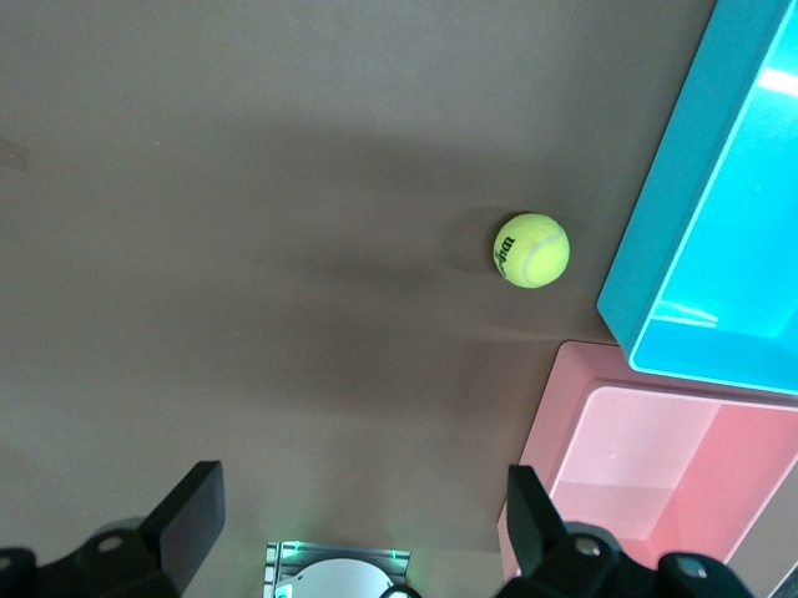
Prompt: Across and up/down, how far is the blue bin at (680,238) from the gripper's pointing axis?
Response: The gripper should go 23.3 centimeters right and 8.4 centimeters up.

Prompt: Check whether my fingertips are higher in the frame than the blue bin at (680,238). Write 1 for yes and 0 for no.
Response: 0.

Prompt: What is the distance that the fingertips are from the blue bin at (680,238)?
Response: 33.4 centimeters in a straight line.

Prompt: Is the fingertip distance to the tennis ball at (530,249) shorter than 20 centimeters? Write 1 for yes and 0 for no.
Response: 0

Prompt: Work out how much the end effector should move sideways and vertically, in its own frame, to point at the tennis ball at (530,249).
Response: Shift 12.3 centimeters right and 7.4 centimeters up.

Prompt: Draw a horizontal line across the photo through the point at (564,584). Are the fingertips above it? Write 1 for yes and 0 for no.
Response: 1.

